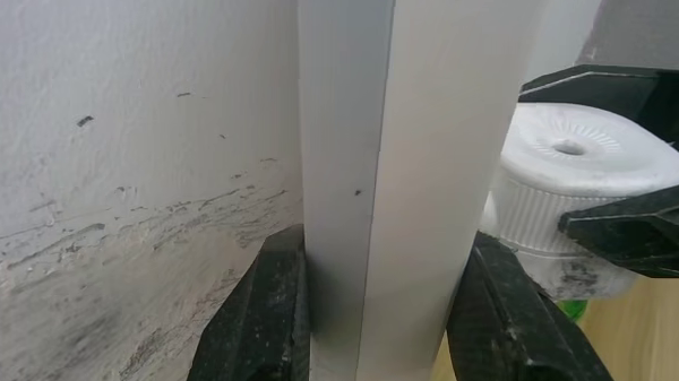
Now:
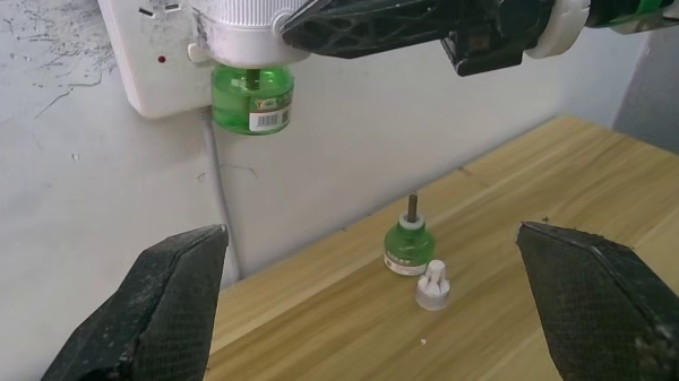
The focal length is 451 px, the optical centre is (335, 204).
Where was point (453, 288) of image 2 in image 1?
out of view
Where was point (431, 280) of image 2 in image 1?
out of view
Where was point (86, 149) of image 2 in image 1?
out of view
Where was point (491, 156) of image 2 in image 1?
hidden
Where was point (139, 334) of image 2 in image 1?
on the gripper
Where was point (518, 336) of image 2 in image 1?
out of view
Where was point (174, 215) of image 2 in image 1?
out of view
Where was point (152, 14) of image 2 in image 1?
hidden
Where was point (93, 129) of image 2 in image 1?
out of view
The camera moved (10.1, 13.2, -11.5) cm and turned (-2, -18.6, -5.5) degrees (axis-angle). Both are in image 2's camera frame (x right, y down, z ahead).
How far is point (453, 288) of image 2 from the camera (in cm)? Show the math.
Match in image 1: out of view, so can't triangulate
Depth by eye ~ 39.2 cm
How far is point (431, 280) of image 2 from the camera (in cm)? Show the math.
Match in image 1: out of view, so can't triangulate
Depth by eye ~ 36.9 cm
